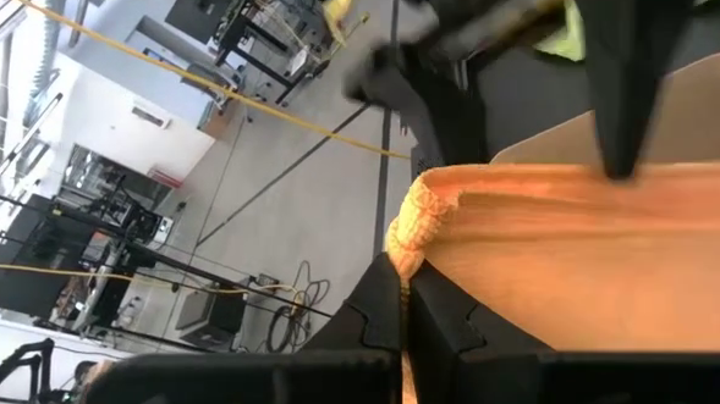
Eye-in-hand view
how far away is the point at (223, 189) from the point at (104, 236)
In m, please.
Answer:
2.85
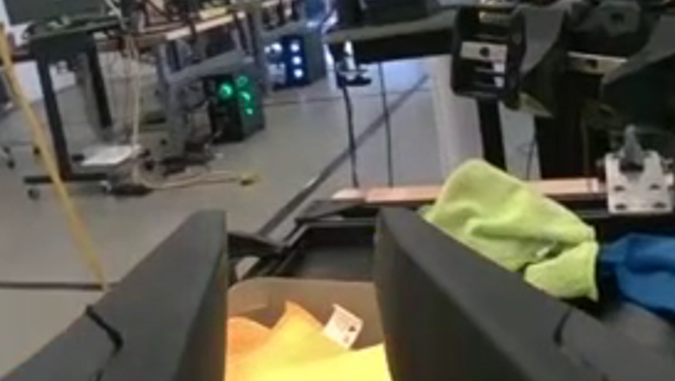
how far away is the point at (70, 275) from the point at (50, 268)
In m, please.
Answer:
0.15
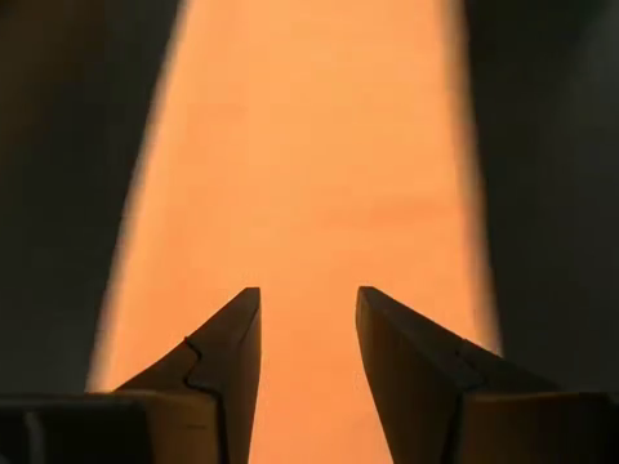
how far away is the point at (565, 329) from the point at (405, 75)
In m, please.
Answer:
0.14
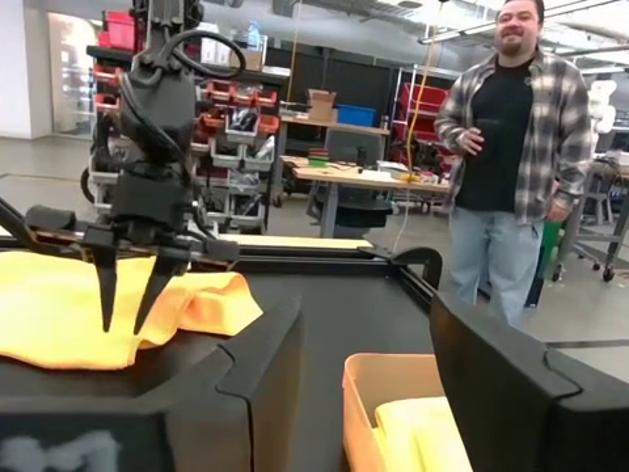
how far away is the point at (157, 306) from the point at (384, 68)
In m, please.
Answer:
4.47
